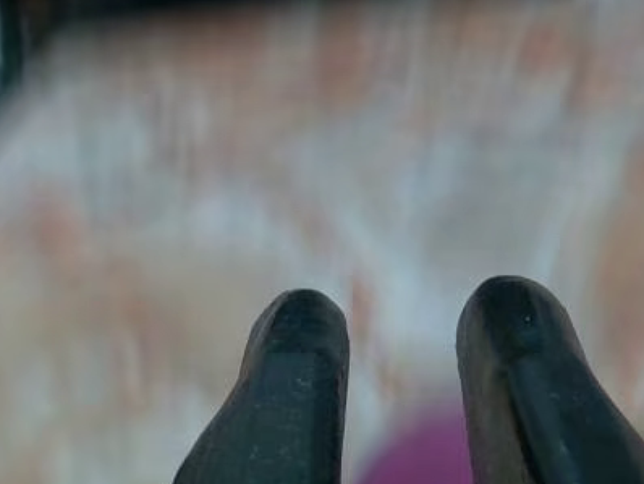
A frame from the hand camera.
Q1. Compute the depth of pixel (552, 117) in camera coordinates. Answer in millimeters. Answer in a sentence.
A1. Measured from the camera, pixel (552, 117) is 494 millimeters away.

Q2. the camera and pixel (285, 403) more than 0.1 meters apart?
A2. no

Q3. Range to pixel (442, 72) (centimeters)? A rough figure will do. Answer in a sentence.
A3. In this image, the depth of pixel (442, 72) is roughly 60 centimeters.

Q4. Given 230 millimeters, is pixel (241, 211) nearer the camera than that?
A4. no

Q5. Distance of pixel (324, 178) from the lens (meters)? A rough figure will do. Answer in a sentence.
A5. The z-distance from the camera to pixel (324, 178) is 0.47 meters.

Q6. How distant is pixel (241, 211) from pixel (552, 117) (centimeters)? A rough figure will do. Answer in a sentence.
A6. distance from pixel (552, 117) to pixel (241, 211) is roughly 24 centimeters

